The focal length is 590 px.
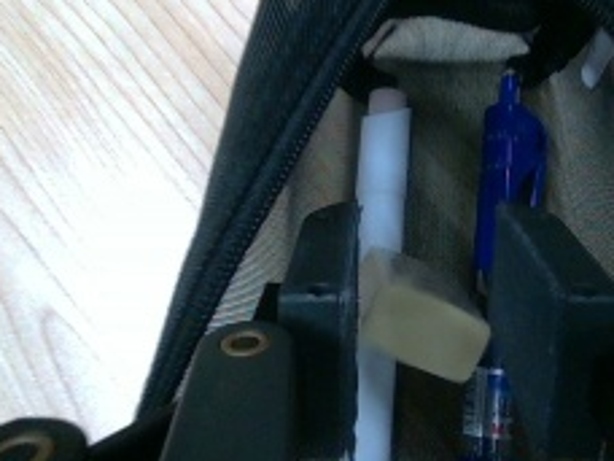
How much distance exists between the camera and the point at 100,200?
0.171 meters

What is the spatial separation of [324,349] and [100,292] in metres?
0.108

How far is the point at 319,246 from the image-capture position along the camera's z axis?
0.087m

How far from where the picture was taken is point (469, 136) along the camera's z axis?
6.05 inches

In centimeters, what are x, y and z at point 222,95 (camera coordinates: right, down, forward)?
(-2.4, -3.9, 17.1)

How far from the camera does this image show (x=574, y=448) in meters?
0.075

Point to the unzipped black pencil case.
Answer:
(241, 157)

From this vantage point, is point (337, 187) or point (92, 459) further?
point (337, 187)

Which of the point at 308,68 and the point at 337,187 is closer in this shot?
the point at 308,68

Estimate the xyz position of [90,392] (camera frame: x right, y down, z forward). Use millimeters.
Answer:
(-56, 42, 160)

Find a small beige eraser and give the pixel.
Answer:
(421, 314)

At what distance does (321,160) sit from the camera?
16.0 centimetres

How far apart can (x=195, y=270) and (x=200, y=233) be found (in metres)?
0.019

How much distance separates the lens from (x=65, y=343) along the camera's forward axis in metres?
0.164

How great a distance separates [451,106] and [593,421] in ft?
0.334

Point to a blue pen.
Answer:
(507, 157)

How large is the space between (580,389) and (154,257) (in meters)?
0.120

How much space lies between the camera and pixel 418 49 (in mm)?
157

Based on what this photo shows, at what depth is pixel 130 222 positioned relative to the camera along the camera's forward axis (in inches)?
6.62

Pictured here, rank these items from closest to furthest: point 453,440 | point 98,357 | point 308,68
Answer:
1. point 308,68
2. point 453,440
3. point 98,357

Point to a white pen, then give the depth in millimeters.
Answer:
[381, 173], 139 millimeters
